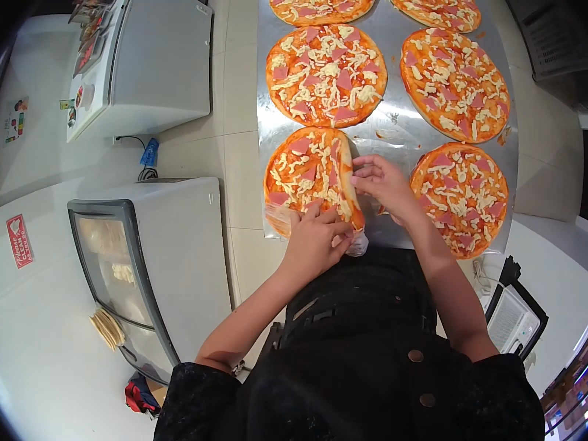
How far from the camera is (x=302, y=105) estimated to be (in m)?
0.41

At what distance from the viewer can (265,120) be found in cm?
44.9

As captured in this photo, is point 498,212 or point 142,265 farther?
point 142,265

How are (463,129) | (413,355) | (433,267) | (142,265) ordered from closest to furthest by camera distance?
(413,355) → (433,267) → (463,129) → (142,265)

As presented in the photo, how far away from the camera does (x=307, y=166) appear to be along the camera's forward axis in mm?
447

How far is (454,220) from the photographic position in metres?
0.38

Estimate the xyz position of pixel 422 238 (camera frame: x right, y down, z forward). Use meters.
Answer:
(0.176, 0.023, 0.271)

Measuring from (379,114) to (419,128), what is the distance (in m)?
0.08

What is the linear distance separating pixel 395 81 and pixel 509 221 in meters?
0.40

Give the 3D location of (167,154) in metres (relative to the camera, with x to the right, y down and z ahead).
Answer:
(-0.972, -0.522, 1.485)

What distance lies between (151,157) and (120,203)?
964mm

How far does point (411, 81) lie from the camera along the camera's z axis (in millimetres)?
324

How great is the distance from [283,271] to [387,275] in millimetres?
200

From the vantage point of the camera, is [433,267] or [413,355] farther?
[433,267]

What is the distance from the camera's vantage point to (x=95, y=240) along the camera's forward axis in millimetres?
834

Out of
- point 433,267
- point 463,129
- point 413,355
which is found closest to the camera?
point 413,355

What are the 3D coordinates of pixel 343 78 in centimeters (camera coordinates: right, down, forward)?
(9.4, -27.9, 37.1)

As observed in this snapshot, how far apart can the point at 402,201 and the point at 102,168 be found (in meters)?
1.93

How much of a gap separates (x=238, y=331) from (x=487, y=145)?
570mm

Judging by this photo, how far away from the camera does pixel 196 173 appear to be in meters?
1.46

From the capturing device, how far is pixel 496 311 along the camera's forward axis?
0.68m

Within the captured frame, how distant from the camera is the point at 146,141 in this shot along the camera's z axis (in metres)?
1.46

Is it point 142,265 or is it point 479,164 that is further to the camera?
point 142,265
